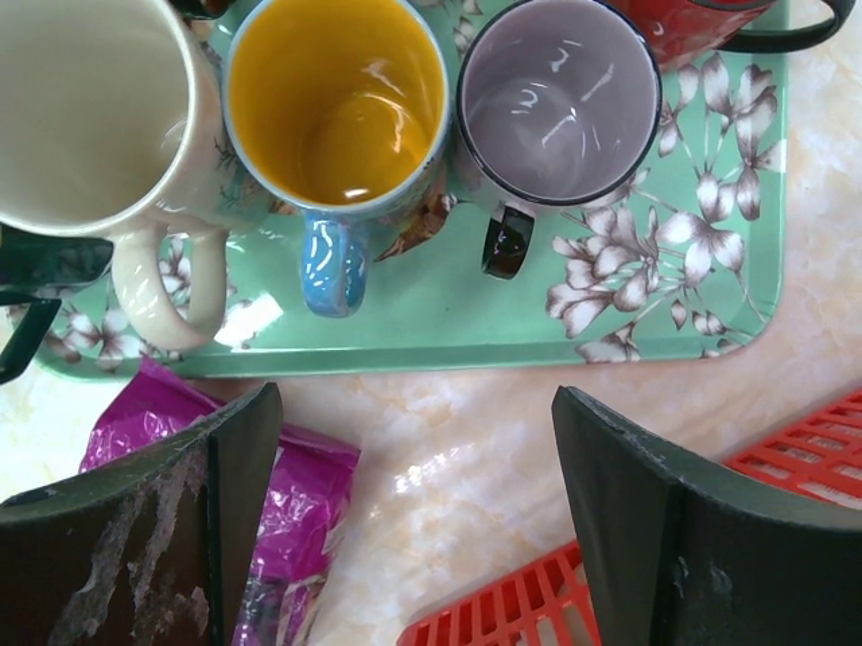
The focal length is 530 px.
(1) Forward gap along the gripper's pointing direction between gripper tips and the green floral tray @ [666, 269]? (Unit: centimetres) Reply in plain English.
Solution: Moving straight along its axis, the tool tip reaches the level of the green floral tray @ [666, 269] after 15.2 cm.
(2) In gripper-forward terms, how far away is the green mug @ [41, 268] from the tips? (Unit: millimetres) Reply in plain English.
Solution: The approach depth from the fingertips to the green mug @ [41, 268] is about 91 mm.
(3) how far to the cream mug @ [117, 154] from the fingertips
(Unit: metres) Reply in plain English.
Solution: Distance from the claw tips to the cream mug @ [117, 154] is estimated at 0.211 m.
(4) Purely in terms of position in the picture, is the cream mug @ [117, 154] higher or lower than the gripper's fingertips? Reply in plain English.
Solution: In the picture, the cream mug @ [117, 154] appears higher than the gripper's fingertips.
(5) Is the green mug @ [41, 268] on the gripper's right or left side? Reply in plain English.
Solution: Compared with the jaws, the green mug @ [41, 268] is off to the left.
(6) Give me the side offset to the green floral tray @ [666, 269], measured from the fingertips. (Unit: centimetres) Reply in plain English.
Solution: Taken left-right from the claw, the green floral tray @ [666, 269] is located 14.7 cm to the right.
